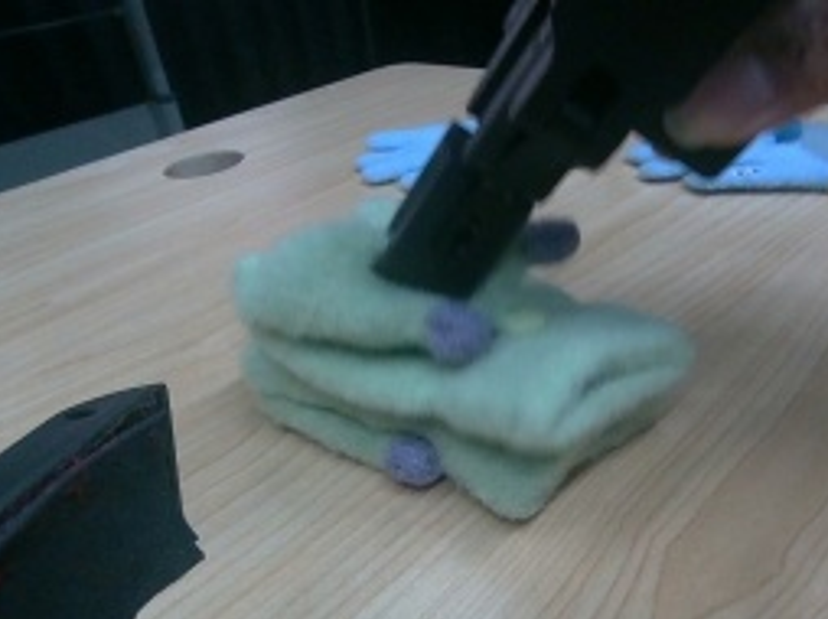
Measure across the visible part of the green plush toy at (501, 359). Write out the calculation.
Physical size ≈ 12.1 cm
Opposite edges: (234, 273), (659, 410)
Size in pixels = sqrt((659 - 234)^2 + (410 - 273)^2) = 447 px
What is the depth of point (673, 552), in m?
0.16
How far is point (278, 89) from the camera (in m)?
1.55
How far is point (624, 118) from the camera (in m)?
0.12
